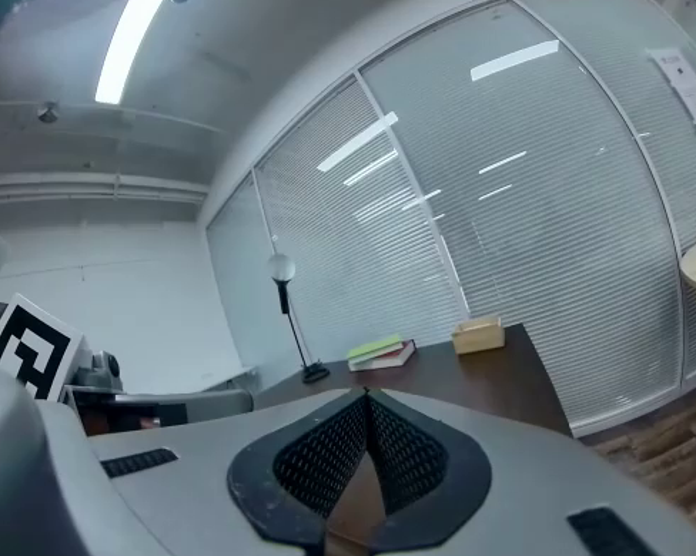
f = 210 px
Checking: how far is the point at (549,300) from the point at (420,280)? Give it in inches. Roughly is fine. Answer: 23 inches.
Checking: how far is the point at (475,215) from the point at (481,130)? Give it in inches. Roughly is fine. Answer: 16 inches.
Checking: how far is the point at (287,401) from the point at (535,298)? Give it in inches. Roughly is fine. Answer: 44 inches.
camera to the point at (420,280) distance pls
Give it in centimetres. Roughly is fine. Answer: 101 centimetres.
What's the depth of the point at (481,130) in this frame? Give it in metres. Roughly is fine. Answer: 0.76 metres.
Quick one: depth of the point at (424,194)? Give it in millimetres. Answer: 948 millimetres.
